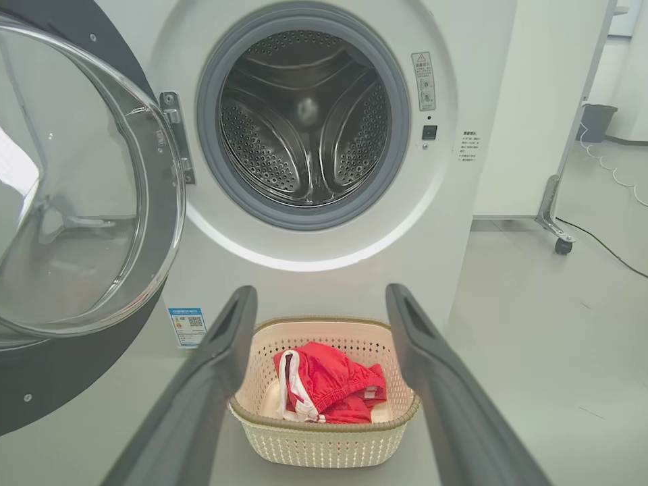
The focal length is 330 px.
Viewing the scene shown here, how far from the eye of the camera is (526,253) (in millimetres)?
1072

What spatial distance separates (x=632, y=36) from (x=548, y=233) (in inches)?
95.77

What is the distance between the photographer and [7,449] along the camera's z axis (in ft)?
1.601

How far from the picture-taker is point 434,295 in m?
0.623

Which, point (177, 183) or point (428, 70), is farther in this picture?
point (428, 70)

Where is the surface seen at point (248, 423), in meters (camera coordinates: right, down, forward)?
(-0.090, 0.216, 0.392)

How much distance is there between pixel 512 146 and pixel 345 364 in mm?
943

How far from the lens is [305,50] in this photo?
65.7cm

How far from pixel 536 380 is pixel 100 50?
0.853 m

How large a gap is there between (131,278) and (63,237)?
86mm

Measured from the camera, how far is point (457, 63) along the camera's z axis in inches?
16.99

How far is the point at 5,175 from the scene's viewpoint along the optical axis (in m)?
0.235

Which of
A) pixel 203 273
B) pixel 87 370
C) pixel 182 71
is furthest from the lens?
pixel 203 273

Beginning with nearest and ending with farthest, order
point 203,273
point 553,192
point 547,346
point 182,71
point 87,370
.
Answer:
1. point 87,370
2. point 182,71
3. point 203,273
4. point 547,346
5. point 553,192

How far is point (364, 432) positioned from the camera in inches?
15.31

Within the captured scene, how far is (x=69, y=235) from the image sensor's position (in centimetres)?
30.4

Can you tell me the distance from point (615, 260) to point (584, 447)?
77.2 cm

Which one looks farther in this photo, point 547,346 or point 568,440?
point 547,346

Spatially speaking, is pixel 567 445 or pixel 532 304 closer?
pixel 567 445

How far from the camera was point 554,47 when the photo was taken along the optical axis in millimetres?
909

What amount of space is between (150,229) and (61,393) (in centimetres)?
18.9

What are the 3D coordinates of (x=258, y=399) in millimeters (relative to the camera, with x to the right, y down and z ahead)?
(-111, 268, 559)

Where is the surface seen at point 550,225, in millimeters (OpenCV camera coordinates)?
(791, -61, 1157)
